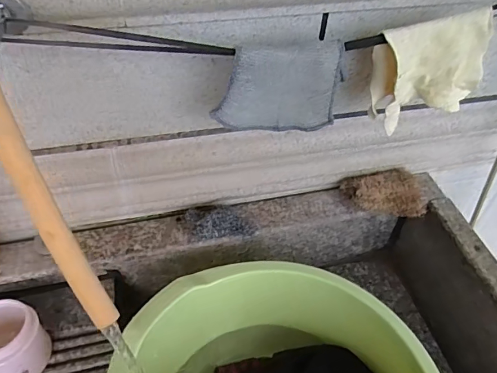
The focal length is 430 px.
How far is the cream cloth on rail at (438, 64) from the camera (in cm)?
48.9
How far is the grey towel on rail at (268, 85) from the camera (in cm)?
46.2
